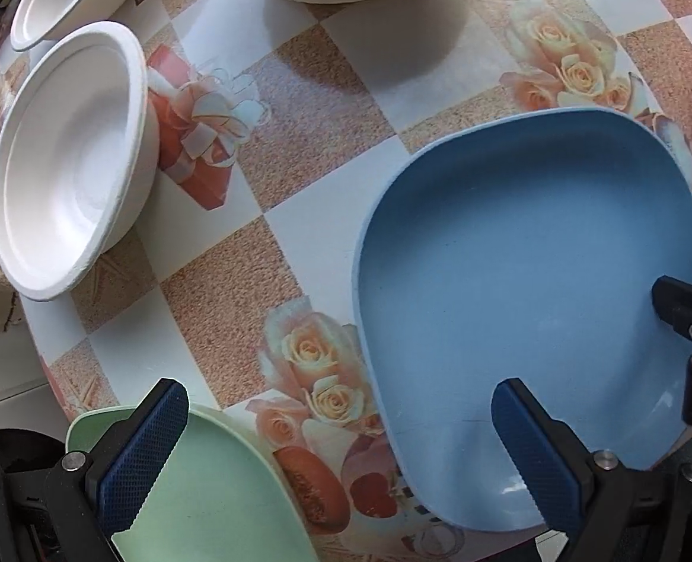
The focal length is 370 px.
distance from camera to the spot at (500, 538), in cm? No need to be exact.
Its depth is about 12 cm.
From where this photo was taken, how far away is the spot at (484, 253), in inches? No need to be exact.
Around 5 in.
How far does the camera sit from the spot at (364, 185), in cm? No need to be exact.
About 13 cm.
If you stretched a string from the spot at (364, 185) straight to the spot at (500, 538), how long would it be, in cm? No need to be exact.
roughly 16 cm
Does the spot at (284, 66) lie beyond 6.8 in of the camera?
No.
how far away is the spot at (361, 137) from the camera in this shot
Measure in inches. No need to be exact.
About 5 in.
